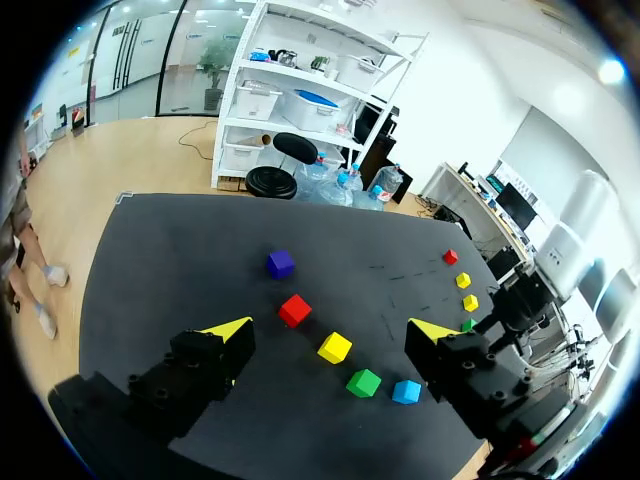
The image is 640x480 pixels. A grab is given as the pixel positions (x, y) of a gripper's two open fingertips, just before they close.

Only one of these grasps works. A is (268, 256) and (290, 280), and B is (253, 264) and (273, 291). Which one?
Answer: A

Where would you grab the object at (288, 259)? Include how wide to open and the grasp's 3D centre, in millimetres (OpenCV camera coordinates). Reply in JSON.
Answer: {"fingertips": [[259, 258], [299, 278]], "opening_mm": 71, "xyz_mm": [-79, 37, 321]}

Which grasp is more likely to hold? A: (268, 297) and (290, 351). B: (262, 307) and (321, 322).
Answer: B

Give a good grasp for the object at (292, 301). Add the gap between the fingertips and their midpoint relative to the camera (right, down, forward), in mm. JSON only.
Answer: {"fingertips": [[280, 301], [306, 327]], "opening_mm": 53, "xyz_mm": [-51, 98, 280]}

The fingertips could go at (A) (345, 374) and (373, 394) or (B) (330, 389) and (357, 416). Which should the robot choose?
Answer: A

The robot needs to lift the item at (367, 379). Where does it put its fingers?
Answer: [[342, 370], [376, 396]]

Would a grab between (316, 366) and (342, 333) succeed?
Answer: Yes

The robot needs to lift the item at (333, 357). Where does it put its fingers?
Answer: [[315, 339], [346, 359]]

